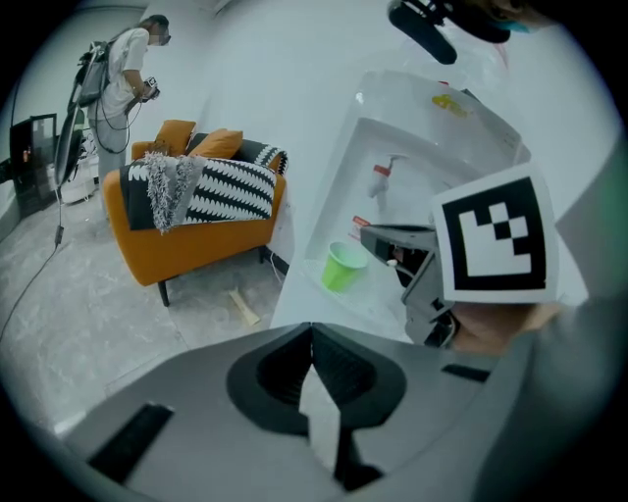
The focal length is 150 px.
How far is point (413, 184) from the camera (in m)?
0.200
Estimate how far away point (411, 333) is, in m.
0.120
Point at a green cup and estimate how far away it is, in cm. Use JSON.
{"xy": [337, 271], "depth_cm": 25.8}
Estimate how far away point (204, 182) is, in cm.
35.2
